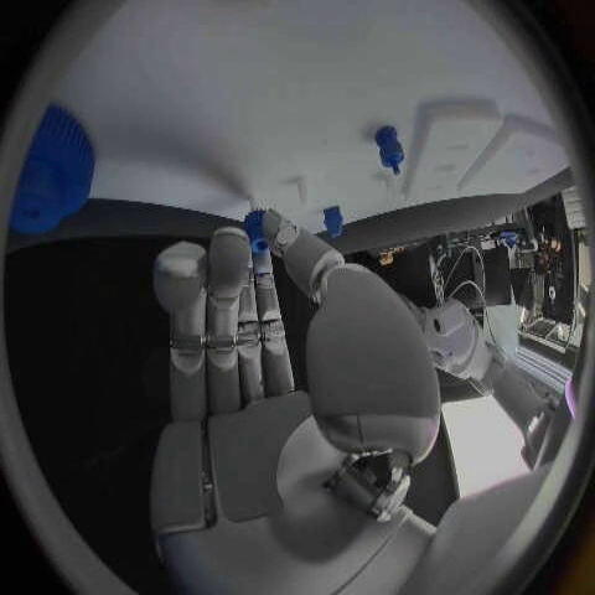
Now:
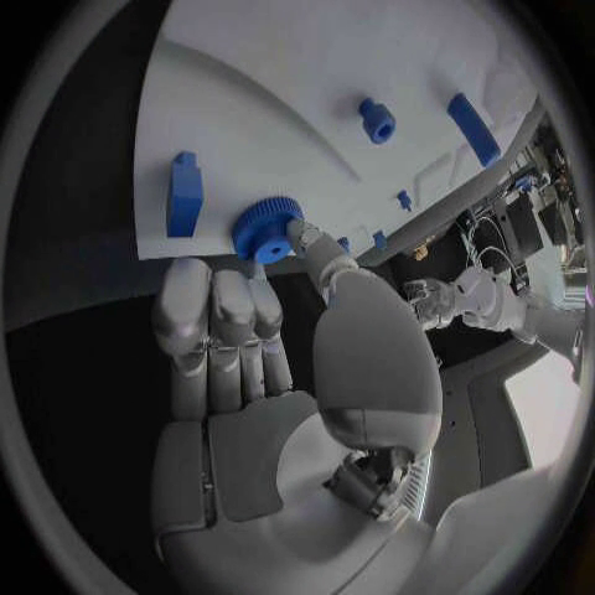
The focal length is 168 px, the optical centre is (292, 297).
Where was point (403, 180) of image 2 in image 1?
[397, 88]
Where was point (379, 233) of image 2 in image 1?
[334, 209]
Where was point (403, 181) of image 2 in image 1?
[396, 93]
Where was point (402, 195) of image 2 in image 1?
[387, 135]
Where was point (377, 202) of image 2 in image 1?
[327, 126]
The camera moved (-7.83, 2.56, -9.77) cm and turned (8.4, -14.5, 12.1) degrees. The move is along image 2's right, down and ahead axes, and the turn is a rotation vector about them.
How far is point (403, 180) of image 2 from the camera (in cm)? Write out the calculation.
In image 1: (397, 88)
Lens distortion: too large to triangulate
Estimated depth ≈ 13.9 cm
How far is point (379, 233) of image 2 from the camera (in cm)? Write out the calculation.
In image 1: (334, 209)
Lens distortion: too large to triangulate
Estimated depth ≈ 26.1 cm
